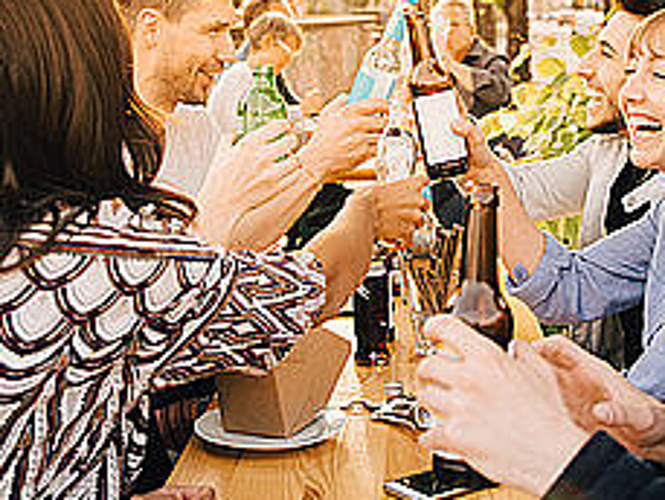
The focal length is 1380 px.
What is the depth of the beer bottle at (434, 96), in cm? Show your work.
Endpoints: (416, 9), (449, 179)
Real size ≈ 36.5 cm
Size in pixels = √((449 - 416)² + (179 - 9)²) = 173 px
Depth = focal length × real size / size in pixels = 1380 × 36.5 / 173 = 291.2 cm
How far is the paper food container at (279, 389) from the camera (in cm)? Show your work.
Endpoints: (220, 420), (351, 352)
Real size ≈ 28.3 cm
Size in pixels = √((351 - 220)² + (420 - 352)²) = 148 px
Depth = focal length × real size / size in pixels = 1380 × 28.3 / 148 = 263.9 cm
